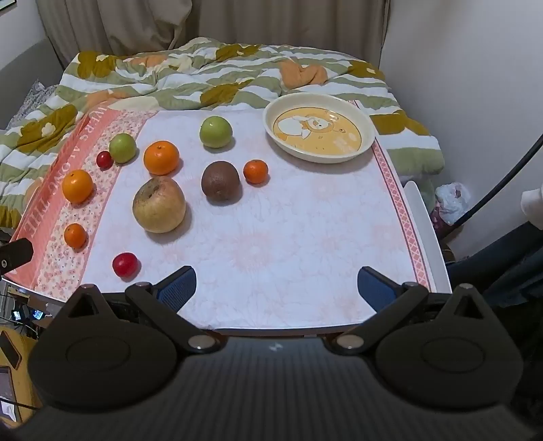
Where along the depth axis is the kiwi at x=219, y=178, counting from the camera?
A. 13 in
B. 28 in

A

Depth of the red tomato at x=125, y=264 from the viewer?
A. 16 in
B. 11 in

B

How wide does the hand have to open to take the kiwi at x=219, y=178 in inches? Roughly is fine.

2 in

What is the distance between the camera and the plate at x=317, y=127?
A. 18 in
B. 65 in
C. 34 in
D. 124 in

A

